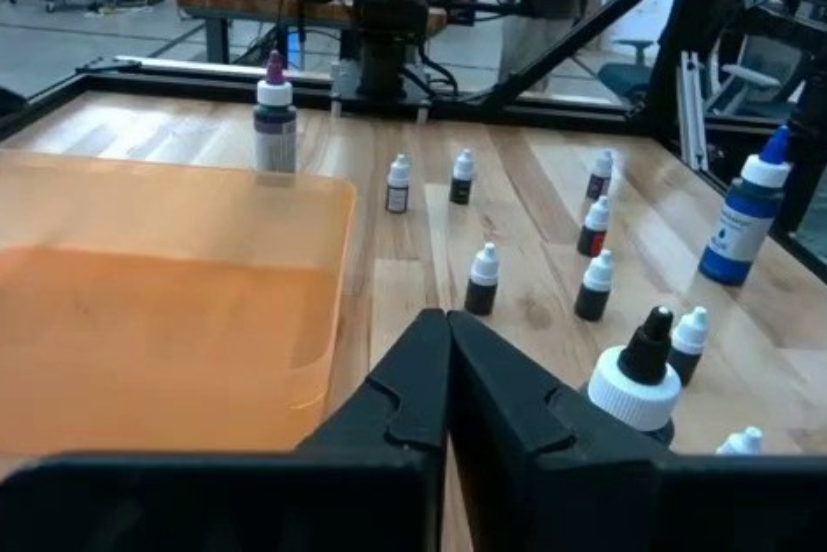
Which edge of the photo, right or left, is the bottle near (754, 195) nearer to?
Options: right | left

right

Which side edge of the frame is the white cap near (640, 403) closest to: left or right?
Options: right | left

right

With image rows numbered from the top starting at zero, is the row number of the white cap near (640, 403) smaller than that of the bottle near (754, 195)?
Options: no | yes

no

If the camera were focused on the white cap near (640, 403), would switching to the bottle near (754, 195) mean focusing nearer?
Options: yes | no

no

